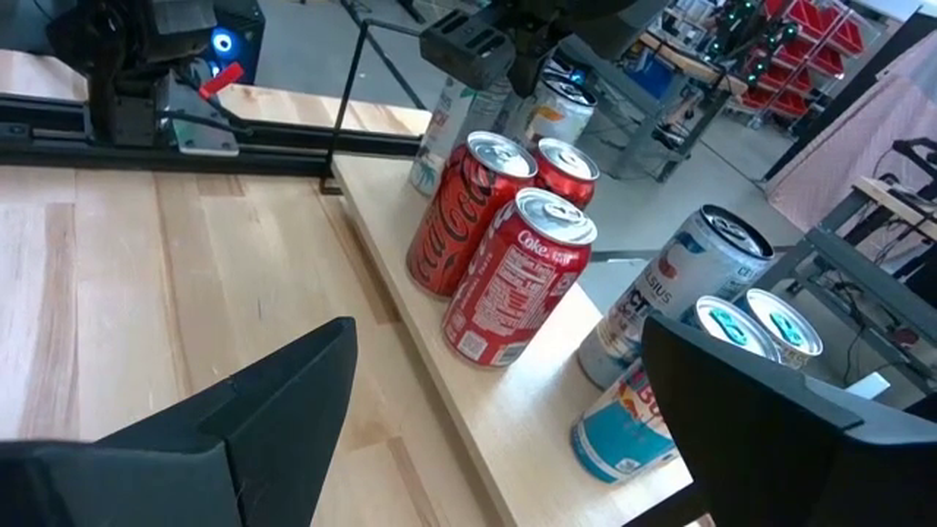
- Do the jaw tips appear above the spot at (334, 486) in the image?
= Yes
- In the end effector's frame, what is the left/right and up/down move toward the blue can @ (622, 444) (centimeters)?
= 8.7 right; 15.5 down
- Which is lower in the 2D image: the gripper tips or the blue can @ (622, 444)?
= The blue can @ (622, 444)
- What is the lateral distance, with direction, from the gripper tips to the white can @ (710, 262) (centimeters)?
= 14.5 right
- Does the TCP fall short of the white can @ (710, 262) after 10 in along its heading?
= No
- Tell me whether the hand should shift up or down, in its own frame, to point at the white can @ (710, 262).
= down
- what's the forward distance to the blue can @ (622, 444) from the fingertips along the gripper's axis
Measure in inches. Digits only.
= 5.5
